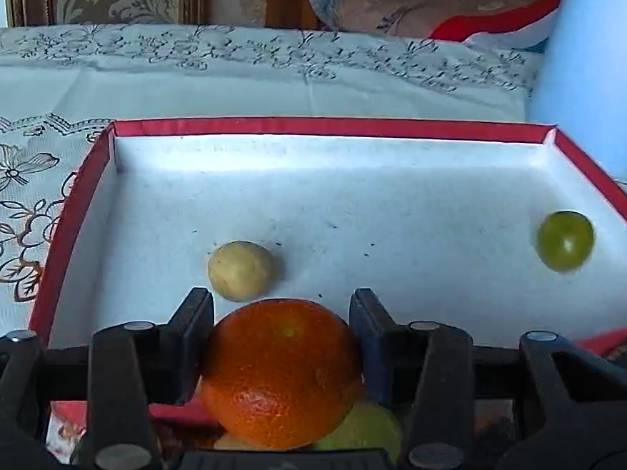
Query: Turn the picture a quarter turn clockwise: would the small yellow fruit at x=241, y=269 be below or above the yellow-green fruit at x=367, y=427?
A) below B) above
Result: B)
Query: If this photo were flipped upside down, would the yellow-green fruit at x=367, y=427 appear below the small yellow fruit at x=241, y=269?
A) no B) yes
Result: A)
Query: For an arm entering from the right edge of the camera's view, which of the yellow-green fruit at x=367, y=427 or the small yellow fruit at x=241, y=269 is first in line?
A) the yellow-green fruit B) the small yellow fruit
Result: A)
